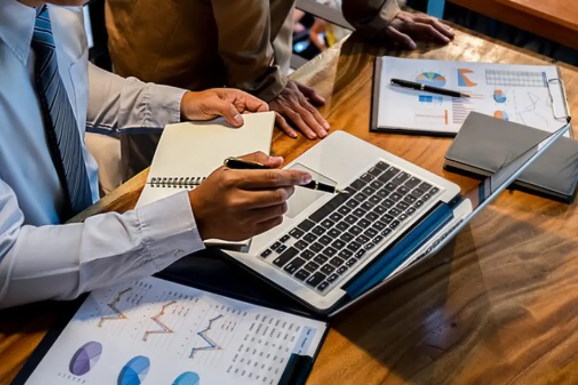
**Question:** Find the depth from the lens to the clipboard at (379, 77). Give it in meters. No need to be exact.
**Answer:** 1.59m

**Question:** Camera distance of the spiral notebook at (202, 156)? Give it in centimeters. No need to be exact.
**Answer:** 139cm

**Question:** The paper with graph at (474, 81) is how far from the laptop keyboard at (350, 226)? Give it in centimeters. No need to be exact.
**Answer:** 41cm

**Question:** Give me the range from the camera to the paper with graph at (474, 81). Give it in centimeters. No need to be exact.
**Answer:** 158cm

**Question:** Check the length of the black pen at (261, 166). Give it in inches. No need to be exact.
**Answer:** 6in

